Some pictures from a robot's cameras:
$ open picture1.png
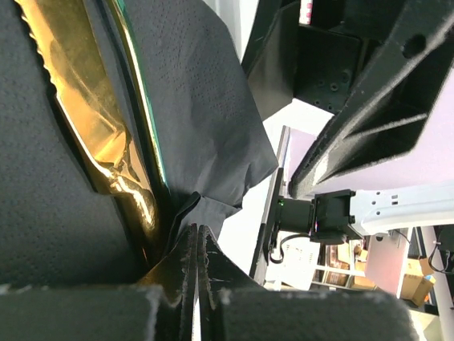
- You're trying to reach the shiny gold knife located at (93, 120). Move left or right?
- Left, that's it.
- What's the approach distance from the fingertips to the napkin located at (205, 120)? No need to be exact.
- Approx. 4 centimeters.
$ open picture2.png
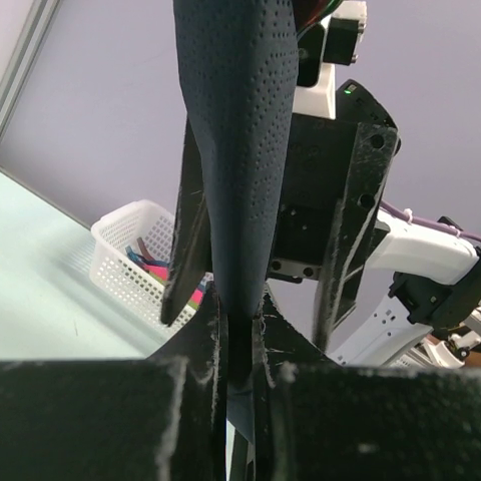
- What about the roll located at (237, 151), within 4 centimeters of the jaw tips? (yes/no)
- no
